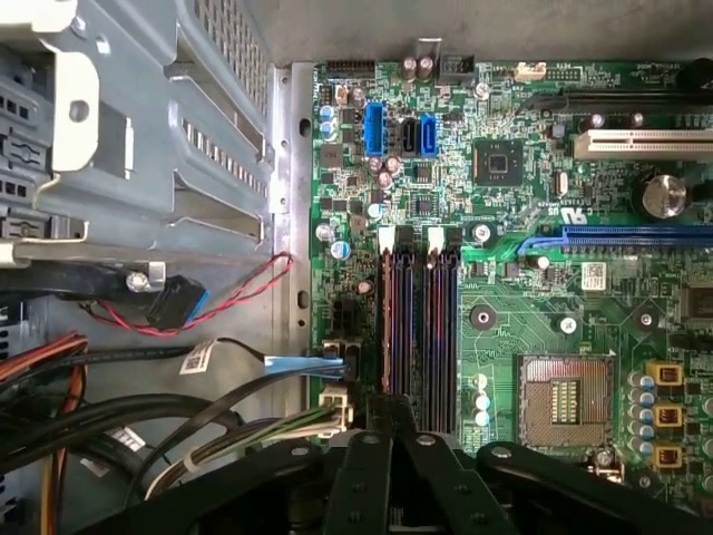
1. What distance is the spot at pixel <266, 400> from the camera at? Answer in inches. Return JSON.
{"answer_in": 8.5}
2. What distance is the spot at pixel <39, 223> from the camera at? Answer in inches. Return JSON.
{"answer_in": 8.3}
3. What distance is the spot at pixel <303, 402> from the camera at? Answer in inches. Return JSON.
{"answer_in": 8.4}
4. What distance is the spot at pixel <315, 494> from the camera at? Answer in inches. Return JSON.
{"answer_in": 4.0}
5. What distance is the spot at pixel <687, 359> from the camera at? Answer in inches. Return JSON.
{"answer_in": 7.9}
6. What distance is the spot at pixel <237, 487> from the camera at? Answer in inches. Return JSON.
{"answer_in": 3.4}
